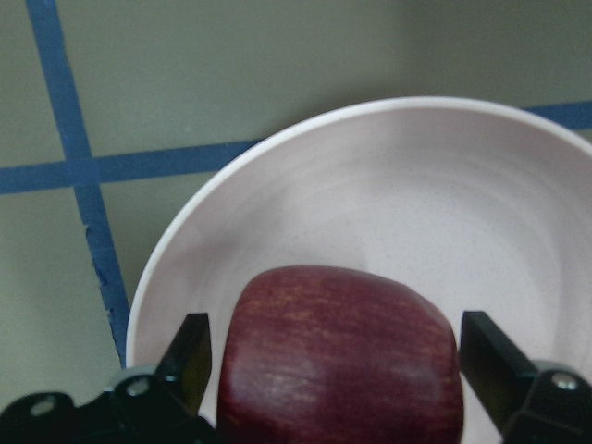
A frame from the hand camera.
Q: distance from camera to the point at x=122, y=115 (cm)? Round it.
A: It's about 15 cm away.
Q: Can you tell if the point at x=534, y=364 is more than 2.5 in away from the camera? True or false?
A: true
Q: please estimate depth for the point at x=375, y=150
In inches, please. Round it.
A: It's roughly 6 in from the lens.
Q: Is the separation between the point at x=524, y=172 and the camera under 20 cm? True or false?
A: true
